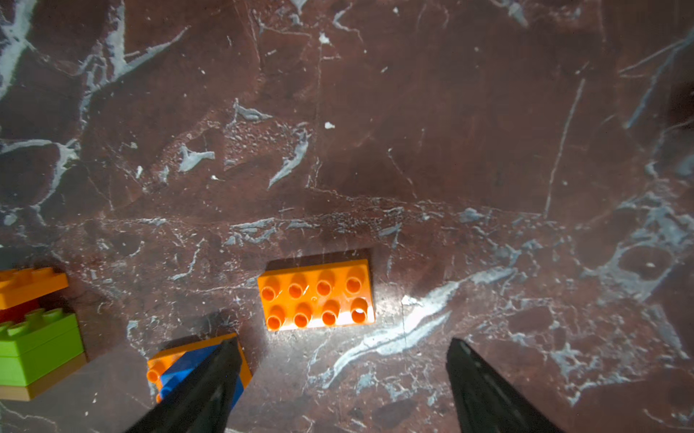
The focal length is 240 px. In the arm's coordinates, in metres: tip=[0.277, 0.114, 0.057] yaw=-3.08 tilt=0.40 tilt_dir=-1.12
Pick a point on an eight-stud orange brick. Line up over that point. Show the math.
Eight-stud orange brick: at (316, 294)
Going straight down, the gripper lands at: (353, 306)
Error right in the picture: about -0.021 m
Error up in the picture: about 0.004 m
Picture right, in the arm's axes = (cos(yaw), sin(yaw)) = (cos(-3.08), sin(-3.08)) = (-0.998, -0.062)
Picture up, in the arm's axes = (-sin(yaw), cos(yaw)) = (0.062, -0.998)
Move = error right * picture right + error up * picture up = -0.021 * (-0.998, -0.062) + 0.004 * (0.062, -0.998) = (0.021, -0.003) m
New position = tip + move = (0.277, 0.114) + (0.021, -0.003) = (0.298, 0.111) m
Length of the move = sqrt(0.021^2 + (-0.003)^2) = 0.021 m
Lined up before moving (within 0.02 m)? 0.021 >= 0.02, so no
